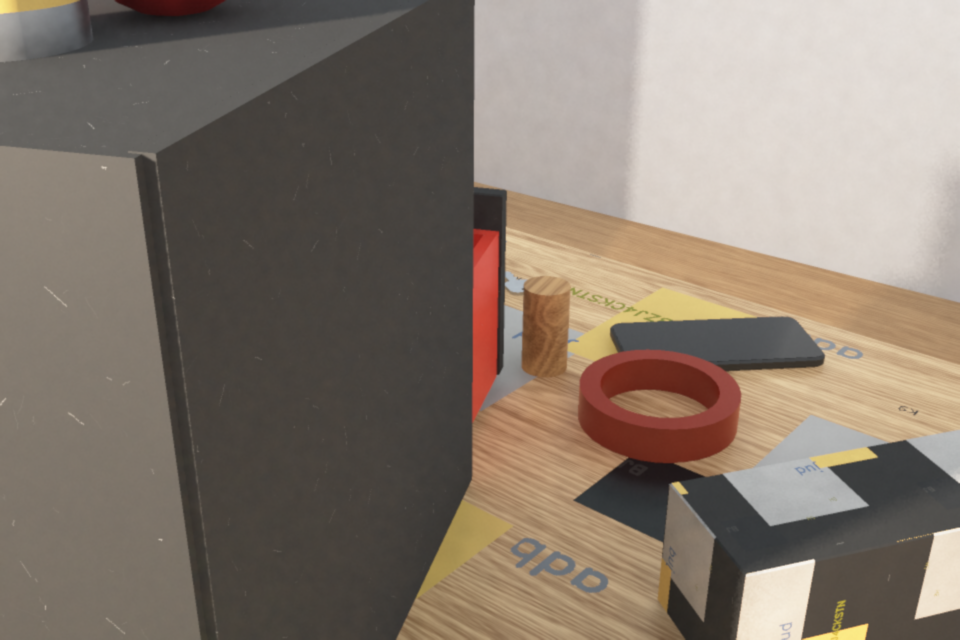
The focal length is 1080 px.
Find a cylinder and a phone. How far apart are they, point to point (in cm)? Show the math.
Cylinder: at (545, 326), depth ≈ 73.4 cm
Phone: at (726, 341), depth ≈ 78.5 cm
Gap in the image plane ≈ 13.5 cm
Depth gap = 78.5 − 73.4 = 5.1 cm
Straight-line distance = √(gap in the image plane² + depth gap²) = √(13.5² + 5.1²) = 14.4 cm
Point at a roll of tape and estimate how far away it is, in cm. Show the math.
Position in the image: (659, 431)
Edges: (579, 397), (738, 415)
Apparent size = √((738 − 579)² + (415 − 397)²) = 160 px
Actual size ≈ 9.8 cm
Depth = focal length × actual size ÷ apparent size = 1080 × 9.8 ÷ 160 = 66.2 cm
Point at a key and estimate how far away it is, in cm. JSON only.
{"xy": [514, 284], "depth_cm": 88.5}
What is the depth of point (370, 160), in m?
0.403
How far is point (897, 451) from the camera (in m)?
0.539
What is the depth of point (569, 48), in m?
3.597
